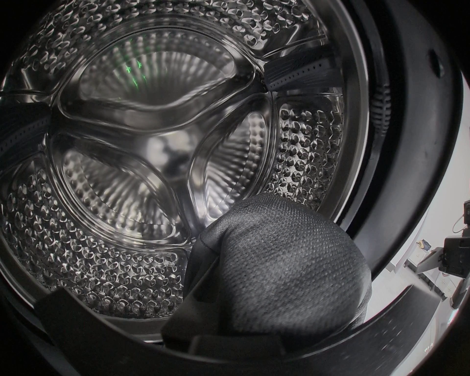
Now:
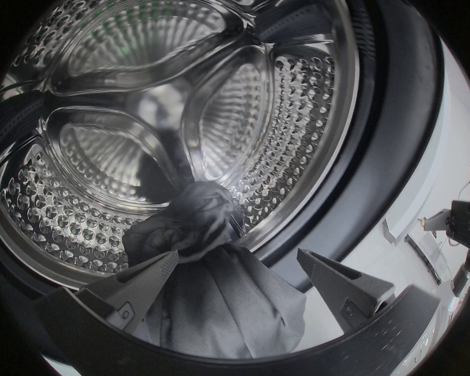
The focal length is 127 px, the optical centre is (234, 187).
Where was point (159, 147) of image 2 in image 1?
[163, 189]
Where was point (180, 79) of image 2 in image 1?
[191, 126]
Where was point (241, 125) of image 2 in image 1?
[244, 169]
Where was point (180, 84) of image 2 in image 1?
[190, 129]
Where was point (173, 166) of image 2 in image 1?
[175, 206]
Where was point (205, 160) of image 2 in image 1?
[207, 200]
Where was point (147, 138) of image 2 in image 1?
[152, 178]
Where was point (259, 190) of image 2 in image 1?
hidden
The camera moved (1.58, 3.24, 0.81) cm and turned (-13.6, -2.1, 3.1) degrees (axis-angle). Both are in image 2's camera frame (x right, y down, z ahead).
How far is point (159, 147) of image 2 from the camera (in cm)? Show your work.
Same point in image 1: (163, 189)
Lens distortion: too large to triangulate
Estimated depth ≈ 22.2 cm
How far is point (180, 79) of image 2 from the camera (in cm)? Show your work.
Same point in image 1: (191, 126)
Lens distortion: too large to triangulate
Estimated depth ≈ 15.9 cm
